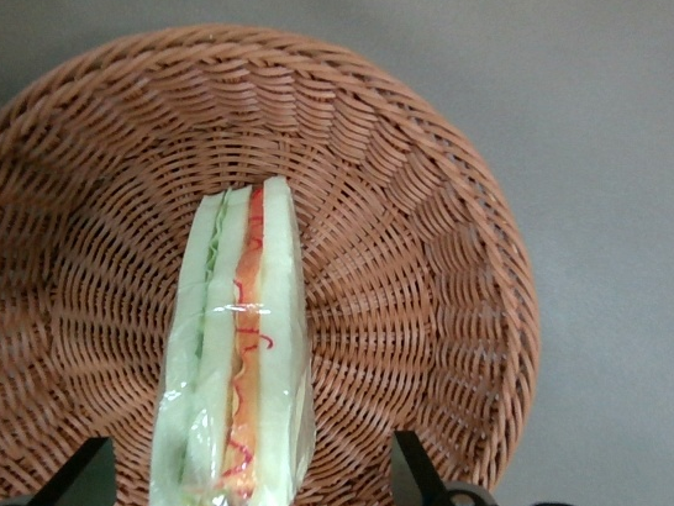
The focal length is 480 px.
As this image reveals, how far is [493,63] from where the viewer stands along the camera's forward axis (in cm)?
26.2

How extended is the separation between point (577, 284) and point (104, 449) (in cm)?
25.4

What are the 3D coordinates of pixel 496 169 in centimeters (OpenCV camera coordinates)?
(8.8, -4.6, 26.9)

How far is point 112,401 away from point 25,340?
0.058 metres

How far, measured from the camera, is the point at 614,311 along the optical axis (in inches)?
11.06

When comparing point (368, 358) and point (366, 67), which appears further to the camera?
point (368, 358)

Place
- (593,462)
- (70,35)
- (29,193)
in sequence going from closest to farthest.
1. (29,193)
2. (70,35)
3. (593,462)

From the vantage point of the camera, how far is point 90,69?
0.209m

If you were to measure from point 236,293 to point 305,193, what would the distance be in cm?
8.4

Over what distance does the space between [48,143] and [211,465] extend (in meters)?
0.168

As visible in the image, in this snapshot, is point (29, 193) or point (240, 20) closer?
point (29, 193)

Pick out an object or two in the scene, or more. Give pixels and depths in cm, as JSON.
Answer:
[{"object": "sandwich", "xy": [236, 367], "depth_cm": 17.0}]

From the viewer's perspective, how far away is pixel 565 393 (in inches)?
11.29

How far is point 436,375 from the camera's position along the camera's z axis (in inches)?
10.44

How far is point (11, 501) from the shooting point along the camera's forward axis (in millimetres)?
104

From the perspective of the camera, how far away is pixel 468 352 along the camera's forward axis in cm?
24.7

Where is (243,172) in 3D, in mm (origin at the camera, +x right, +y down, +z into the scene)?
(-49, -42, 250)

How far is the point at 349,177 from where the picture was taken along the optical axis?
0.832 ft
